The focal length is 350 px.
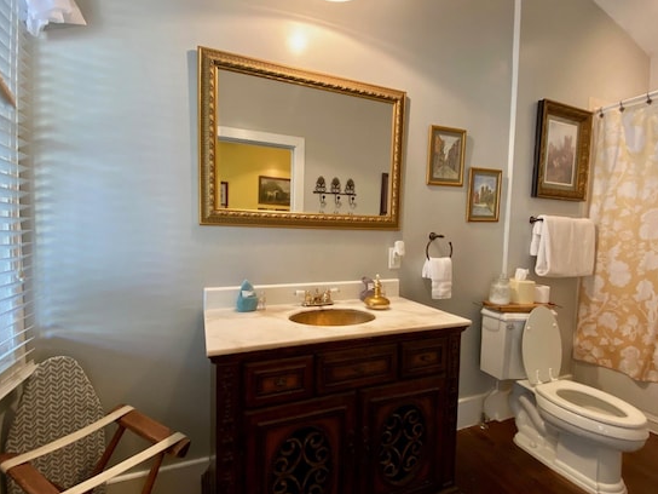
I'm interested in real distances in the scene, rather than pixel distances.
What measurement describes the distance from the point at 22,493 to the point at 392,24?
256 cm

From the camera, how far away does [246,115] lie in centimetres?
159

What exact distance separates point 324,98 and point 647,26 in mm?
2511

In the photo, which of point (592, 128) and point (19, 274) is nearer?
point (19, 274)

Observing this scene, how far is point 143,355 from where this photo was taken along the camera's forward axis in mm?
1489

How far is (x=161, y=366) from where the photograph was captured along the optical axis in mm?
1517

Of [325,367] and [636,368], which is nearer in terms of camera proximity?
[325,367]

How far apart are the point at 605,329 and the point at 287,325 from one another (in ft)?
7.80

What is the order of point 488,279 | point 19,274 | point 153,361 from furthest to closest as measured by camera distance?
1. point 488,279
2. point 153,361
3. point 19,274

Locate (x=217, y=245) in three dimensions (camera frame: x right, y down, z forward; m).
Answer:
(-0.52, -0.01, 1.59)

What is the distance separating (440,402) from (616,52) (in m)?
2.83

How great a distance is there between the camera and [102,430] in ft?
4.54

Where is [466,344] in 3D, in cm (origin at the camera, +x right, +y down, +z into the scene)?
(89, 63, 224)

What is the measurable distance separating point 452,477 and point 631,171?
226cm

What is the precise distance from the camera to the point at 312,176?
174cm

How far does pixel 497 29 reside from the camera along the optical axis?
84.4 inches

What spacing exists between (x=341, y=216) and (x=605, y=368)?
7.58 feet

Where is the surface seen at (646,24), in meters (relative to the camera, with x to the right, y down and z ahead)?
(2.22, -1.56, 2.47)

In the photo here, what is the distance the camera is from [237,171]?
159 centimetres

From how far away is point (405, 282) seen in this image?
2.01 meters

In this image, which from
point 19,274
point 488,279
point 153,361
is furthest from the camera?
point 488,279

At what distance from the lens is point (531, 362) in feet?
6.70

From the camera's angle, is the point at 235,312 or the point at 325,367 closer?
the point at 325,367
